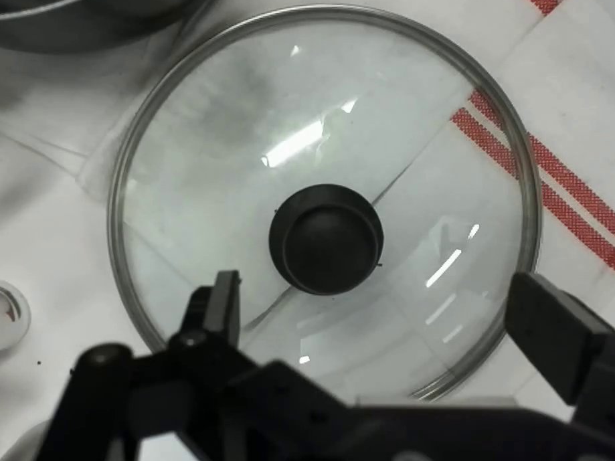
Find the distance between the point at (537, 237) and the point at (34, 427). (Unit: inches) 13.2 in
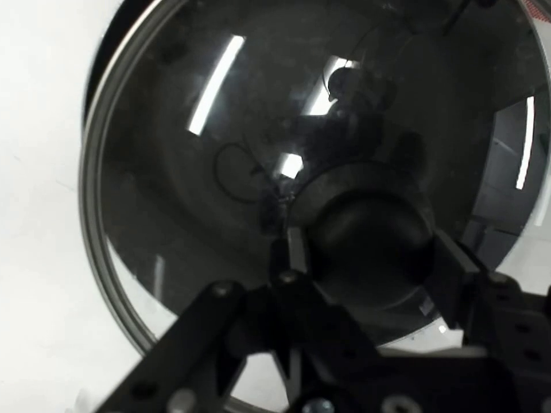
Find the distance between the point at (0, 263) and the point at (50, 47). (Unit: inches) 7.5 in
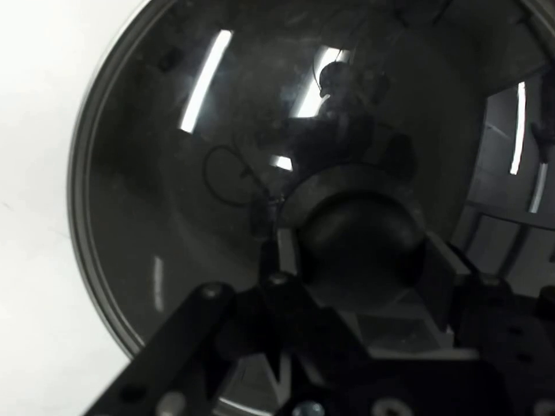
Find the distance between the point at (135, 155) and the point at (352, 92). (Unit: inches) 4.2 in
